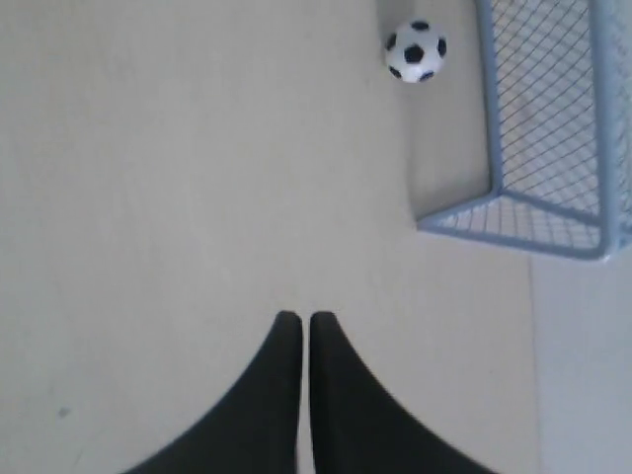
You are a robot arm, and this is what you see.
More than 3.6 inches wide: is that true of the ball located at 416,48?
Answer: No.
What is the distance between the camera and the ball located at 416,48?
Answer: ~11.9 inches.
